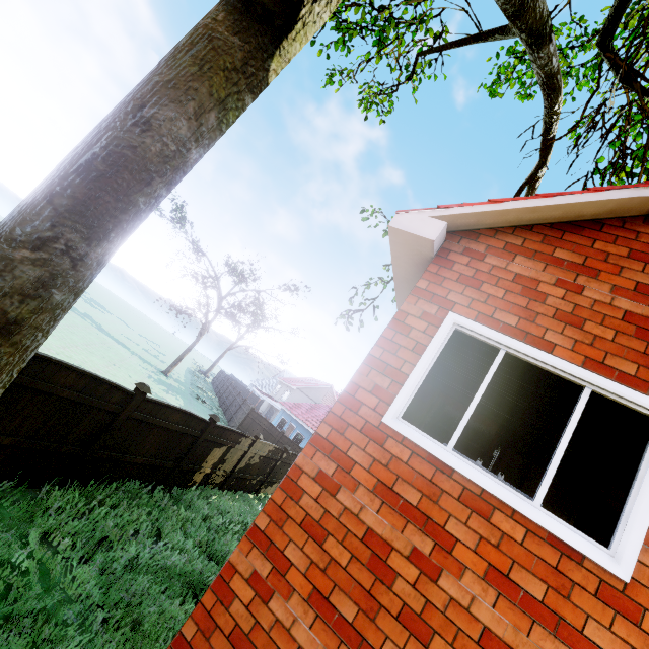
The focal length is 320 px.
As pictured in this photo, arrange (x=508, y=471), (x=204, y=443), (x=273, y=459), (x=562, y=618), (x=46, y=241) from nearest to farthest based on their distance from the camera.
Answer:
1. (x=46, y=241)
2. (x=562, y=618)
3. (x=508, y=471)
4. (x=204, y=443)
5. (x=273, y=459)

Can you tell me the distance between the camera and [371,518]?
2.84 meters

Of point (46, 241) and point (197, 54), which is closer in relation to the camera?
point (46, 241)

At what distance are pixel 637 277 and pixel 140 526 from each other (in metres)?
9.81

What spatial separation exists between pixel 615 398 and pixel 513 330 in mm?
965

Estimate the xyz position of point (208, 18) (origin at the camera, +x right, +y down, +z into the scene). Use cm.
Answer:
(-73, -193, 205)

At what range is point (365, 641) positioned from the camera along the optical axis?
248 centimetres

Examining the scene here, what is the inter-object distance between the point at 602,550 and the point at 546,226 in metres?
3.16

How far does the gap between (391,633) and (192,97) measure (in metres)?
3.99

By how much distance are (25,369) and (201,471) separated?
6548 mm

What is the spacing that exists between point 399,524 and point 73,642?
15.6 ft

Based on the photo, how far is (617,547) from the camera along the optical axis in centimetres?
238

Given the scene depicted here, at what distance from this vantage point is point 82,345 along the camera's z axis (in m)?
18.2

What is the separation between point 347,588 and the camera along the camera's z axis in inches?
104

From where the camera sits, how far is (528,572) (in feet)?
7.98

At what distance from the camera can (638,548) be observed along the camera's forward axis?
2328mm

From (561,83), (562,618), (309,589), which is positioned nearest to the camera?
(562,618)

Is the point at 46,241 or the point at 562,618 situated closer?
the point at 46,241

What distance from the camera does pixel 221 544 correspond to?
872cm

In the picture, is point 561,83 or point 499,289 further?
point 561,83

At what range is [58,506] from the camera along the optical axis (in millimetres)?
6258

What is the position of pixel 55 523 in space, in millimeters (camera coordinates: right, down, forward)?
(-4842, 3584, 5836)

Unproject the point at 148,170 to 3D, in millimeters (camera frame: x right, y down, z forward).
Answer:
(-1074, -938, 1981)
